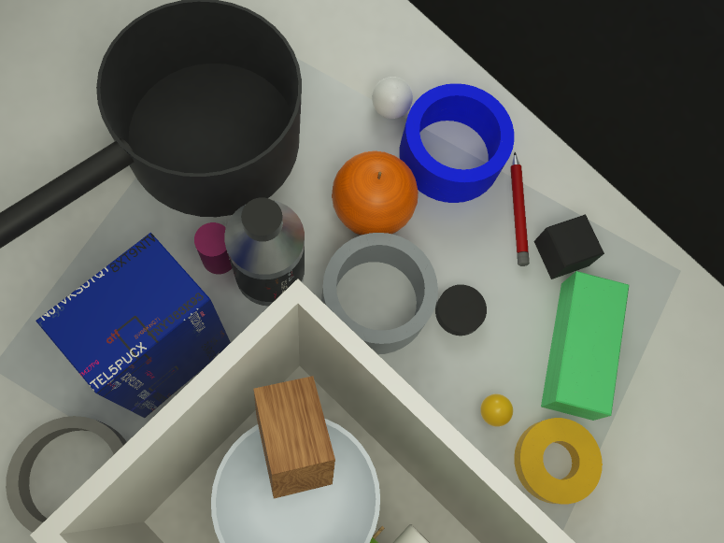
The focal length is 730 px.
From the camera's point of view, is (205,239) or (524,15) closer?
(205,239)

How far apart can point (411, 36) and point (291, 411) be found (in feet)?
1.53

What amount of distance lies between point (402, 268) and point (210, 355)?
188 mm

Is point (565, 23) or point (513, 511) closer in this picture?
point (513, 511)

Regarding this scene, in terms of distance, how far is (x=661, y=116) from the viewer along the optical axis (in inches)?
35.19

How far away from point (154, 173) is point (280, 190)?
13.2cm

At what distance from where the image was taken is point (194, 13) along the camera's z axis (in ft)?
2.14

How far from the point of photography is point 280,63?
669mm

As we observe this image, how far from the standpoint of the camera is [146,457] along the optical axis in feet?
1.37

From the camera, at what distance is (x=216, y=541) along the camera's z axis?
0.59 metres

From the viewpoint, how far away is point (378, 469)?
62.1 cm

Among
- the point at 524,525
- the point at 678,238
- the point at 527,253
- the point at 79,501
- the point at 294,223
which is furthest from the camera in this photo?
the point at 678,238

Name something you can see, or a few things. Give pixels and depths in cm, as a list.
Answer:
- cylinder [212, 248]: 61.7 cm
- pot [186, 115]: 70.4 cm
- ball [496, 410]: 61.9 cm

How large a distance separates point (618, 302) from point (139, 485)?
42.2 cm

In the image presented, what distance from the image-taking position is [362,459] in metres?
0.48

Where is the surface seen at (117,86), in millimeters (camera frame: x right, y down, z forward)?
(-217, -164, 648)

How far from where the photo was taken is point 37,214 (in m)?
0.56

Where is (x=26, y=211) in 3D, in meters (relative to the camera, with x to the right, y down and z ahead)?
(-0.254, -0.045, 0.553)
